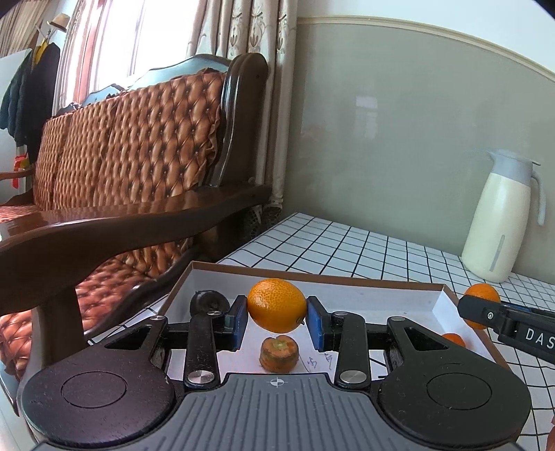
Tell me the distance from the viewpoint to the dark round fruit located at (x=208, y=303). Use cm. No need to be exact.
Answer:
approximately 25 centimetres
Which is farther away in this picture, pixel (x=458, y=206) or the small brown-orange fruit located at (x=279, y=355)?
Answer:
pixel (x=458, y=206)
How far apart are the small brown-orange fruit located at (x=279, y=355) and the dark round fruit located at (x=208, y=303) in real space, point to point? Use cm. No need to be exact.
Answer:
approximately 9 centimetres
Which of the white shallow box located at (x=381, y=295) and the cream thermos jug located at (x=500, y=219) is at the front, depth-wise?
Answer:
the white shallow box
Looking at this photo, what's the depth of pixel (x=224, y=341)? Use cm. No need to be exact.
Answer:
approximately 10 centimetres
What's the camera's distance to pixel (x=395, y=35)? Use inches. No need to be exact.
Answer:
approximately 18 inches
